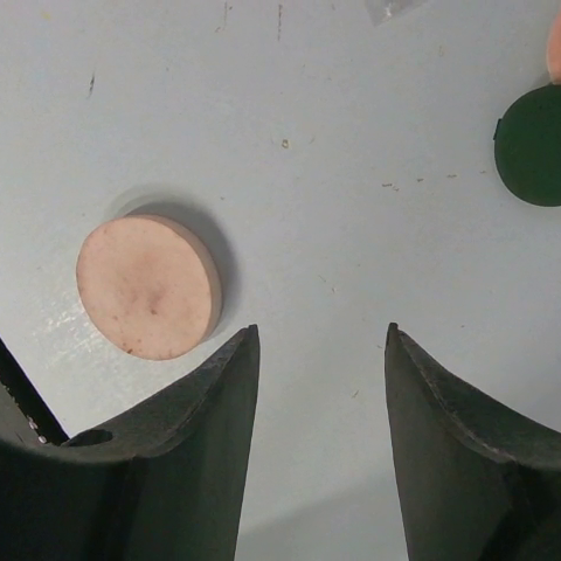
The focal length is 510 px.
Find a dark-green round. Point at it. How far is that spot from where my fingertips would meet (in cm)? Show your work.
Where the fingertips would meet: at (320, 338), depth ≈ 14.9 cm
Dark-green round: at (556, 139), depth ≈ 21.4 cm
Forward = object depth - fingertip depth = 21.4 - 14.9 = 6.5 cm
Right of the fingertips ≈ 10.0 cm
Down from the fingertips ≈ -7.7 cm
Straight-line distance = sqrt(forward^2 + right^2 + down^2) = sqrt(6.5^2 + 10.0^2 + (-7.7)^2) = 14.2 cm
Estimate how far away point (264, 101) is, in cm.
25.6
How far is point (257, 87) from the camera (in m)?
0.255
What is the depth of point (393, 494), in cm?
30.4
